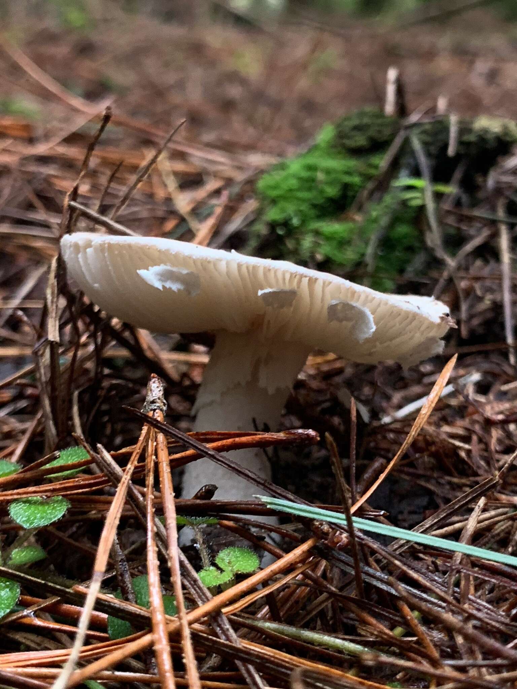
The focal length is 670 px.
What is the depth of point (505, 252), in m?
0.228
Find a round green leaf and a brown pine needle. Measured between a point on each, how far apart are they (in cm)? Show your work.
Round green leaf: pixel (38, 510), depth ≈ 12.5 cm
Brown pine needle: pixel (413, 430), depth ≈ 14.7 cm
Gap across the image ≈ 7.6 cm
Depth gap = 14.7 - 12.5 = 2.2 cm
Distance = √(gap across the image² + depth gap²) = √(7.6² + 2.2²) = 7.9 cm
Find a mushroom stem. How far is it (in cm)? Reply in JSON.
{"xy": [242, 405], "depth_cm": 17.1}
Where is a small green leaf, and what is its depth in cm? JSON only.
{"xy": [140, 600], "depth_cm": 11.9}
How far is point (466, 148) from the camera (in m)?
0.249
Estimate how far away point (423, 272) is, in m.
0.231
